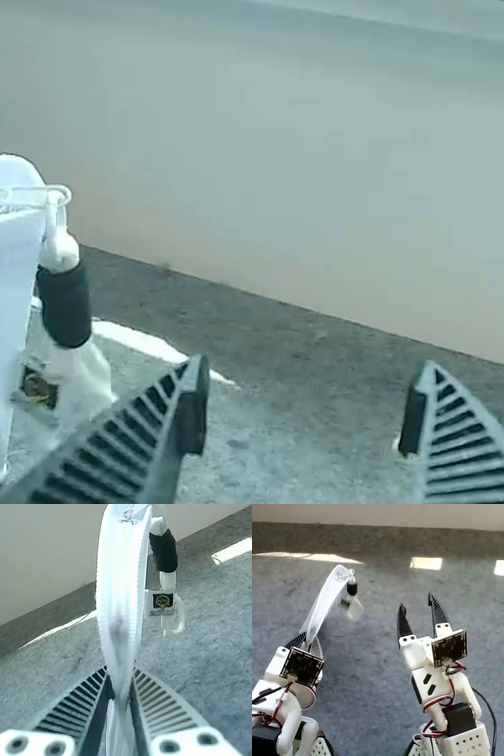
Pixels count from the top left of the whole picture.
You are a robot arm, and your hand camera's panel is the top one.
Prompt: How far away from the viewer does the pale wall seen at 347,178 sit (metres)?
Response: About 0.481 m from the camera.

Prompt: How far away from the viewer does point 386,338 sit (metres)?
Response: About 0.509 m from the camera.

Prompt: How far away from the viewer does point 408,1 sit (metres)?
Response: About 0.384 m from the camera.

Prompt: How far away from the viewer does point 145,104 sit (metres)?
Response: About 0.507 m from the camera.

Prompt: How far away from the viewer does point 163,310 sit (metres)?
Response: About 0.510 m from the camera.

